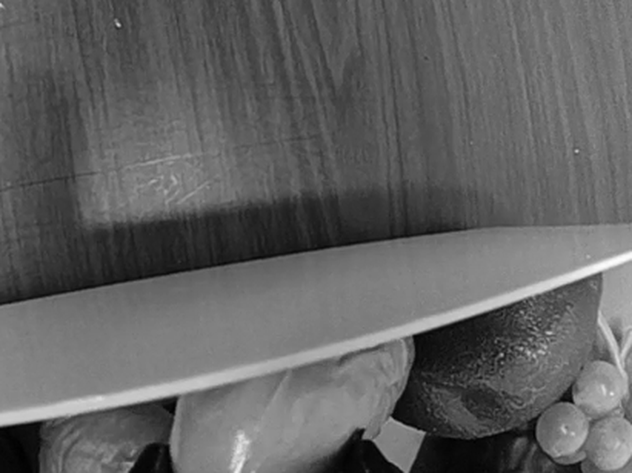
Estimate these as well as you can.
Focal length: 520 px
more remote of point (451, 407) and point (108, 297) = Point (451, 407)
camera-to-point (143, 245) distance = 0.165 meters
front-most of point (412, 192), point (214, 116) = Point (214, 116)
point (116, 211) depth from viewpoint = 0.160 meters
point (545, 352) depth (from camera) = 0.146 meters
